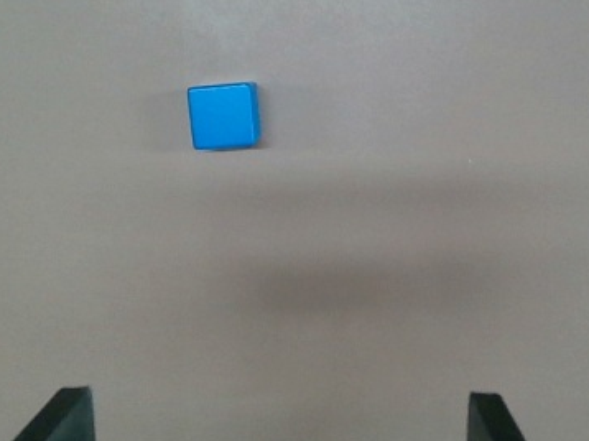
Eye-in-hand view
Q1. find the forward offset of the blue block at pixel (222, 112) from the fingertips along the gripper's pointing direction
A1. Around 14 inches

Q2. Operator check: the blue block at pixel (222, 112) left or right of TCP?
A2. Left

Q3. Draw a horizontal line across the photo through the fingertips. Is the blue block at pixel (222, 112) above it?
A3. Yes

